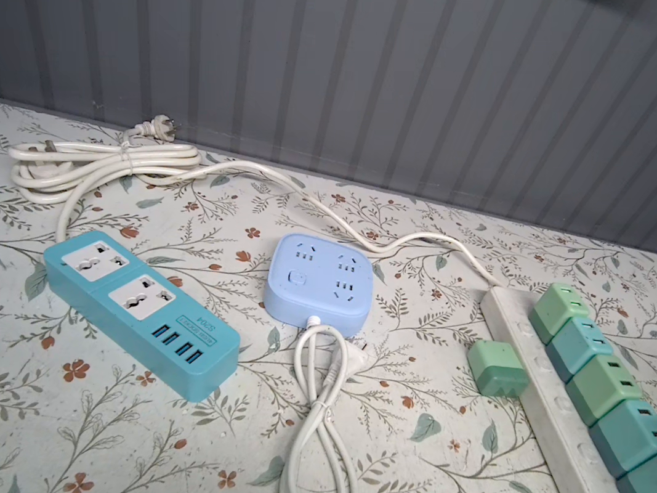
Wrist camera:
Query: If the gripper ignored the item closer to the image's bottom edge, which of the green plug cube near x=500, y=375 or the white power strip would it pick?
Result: The green plug cube
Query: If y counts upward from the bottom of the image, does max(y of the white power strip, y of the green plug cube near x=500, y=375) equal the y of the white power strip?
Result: No
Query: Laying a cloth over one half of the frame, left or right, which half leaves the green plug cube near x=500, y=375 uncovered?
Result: Left
